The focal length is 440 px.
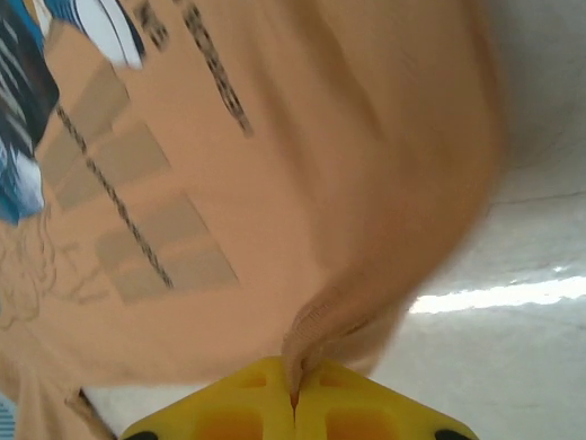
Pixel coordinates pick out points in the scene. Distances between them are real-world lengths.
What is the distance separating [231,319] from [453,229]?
106 mm

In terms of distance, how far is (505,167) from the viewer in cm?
9.6

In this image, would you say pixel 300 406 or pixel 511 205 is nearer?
pixel 300 406

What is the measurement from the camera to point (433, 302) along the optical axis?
12.4 cm

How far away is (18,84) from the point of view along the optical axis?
0.594ft

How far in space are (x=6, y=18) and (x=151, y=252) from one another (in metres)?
0.10

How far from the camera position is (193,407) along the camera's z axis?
0.07 metres

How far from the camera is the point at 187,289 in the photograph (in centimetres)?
19.1

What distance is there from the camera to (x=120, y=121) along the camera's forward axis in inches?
6.15

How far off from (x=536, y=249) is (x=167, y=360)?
20.1 centimetres

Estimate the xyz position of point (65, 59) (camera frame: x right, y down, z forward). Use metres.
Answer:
(-0.081, -0.057, 0.155)

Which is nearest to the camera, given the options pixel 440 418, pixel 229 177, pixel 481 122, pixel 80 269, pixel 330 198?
pixel 440 418

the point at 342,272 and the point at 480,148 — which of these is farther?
the point at 342,272

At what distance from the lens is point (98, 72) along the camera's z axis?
14.9 centimetres

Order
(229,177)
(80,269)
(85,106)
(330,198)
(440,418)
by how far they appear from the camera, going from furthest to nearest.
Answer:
(80,269) → (85,106) → (229,177) → (330,198) → (440,418)

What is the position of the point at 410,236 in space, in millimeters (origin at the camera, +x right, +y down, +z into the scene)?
(30, 4, 112)

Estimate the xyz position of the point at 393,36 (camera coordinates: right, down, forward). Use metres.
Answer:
(0.021, -0.038, 0.092)

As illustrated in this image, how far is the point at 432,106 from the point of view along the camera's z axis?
3.75 inches

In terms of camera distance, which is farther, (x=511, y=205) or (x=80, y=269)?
(x=80, y=269)

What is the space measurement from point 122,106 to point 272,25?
2.82 inches

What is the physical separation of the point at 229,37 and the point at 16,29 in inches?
3.99

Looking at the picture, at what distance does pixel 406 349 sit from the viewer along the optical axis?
0.14 meters

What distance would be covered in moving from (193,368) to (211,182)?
12.4 centimetres
